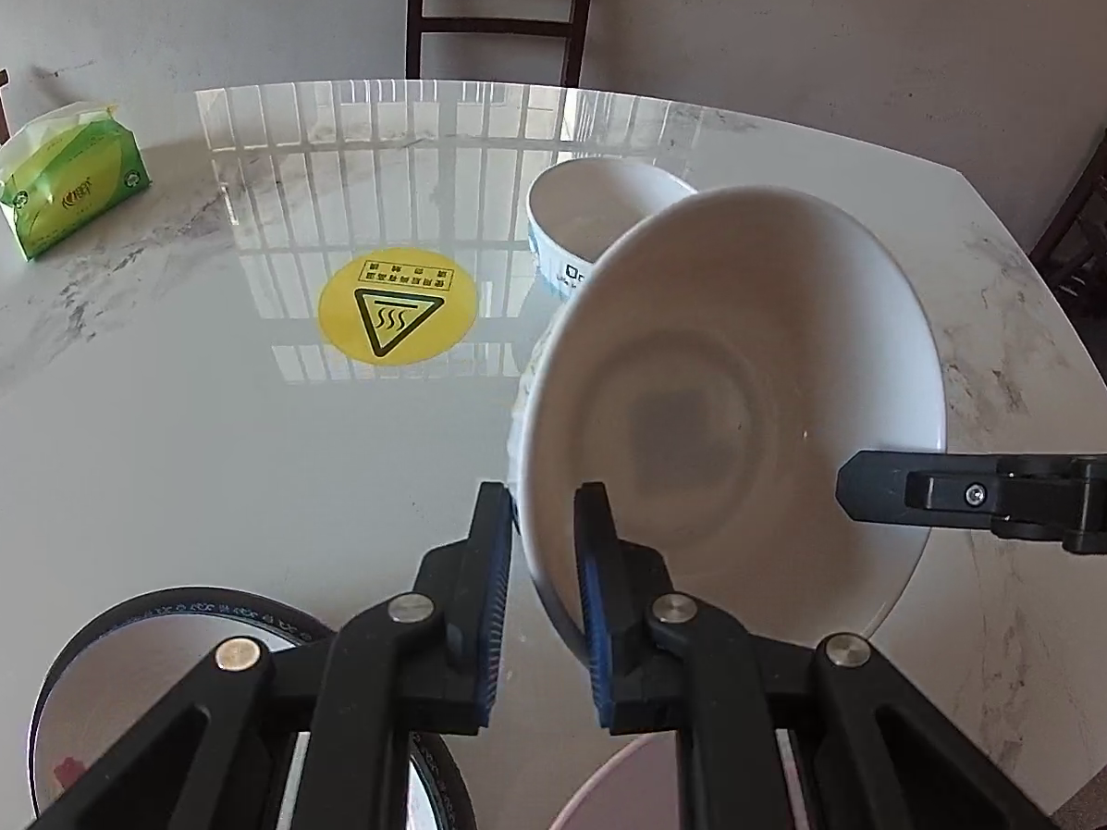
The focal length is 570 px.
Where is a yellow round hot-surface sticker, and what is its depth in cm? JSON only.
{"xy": [395, 311], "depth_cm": 32.9}
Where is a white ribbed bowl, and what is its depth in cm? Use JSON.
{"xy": [735, 411], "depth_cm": 15.8}
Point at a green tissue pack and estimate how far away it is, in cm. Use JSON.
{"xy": [71, 189], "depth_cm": 32.5}
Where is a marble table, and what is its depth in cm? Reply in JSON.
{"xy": [134, 429], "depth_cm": 25.6}
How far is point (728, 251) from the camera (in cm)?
13.5
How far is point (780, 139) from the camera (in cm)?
54.4
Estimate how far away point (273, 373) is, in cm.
29.2
